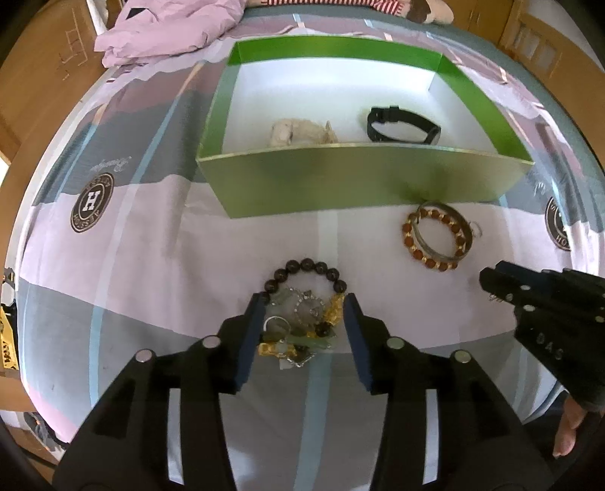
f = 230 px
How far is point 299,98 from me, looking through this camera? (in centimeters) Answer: 23.9
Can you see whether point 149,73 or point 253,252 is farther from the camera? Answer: point 149,73
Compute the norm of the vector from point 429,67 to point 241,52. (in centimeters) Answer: 24.9
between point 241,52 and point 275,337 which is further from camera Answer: point 241,52
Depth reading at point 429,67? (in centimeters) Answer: 21.8
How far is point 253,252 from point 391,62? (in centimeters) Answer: 29.0
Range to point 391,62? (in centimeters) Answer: 22.2
